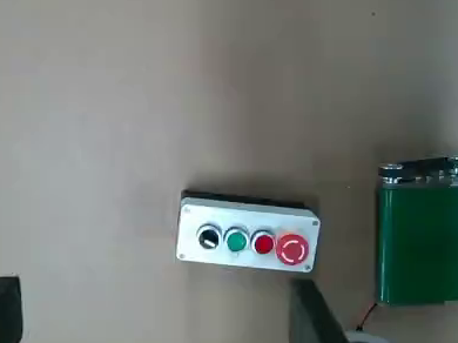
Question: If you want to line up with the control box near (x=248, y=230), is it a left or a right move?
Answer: right

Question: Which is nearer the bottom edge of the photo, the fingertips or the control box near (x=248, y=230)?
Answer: the fingertips

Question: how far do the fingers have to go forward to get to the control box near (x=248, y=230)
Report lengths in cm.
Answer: 38.7cm

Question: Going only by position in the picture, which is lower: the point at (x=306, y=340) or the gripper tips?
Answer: the point at (x=306, y=340)

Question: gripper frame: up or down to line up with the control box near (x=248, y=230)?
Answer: down

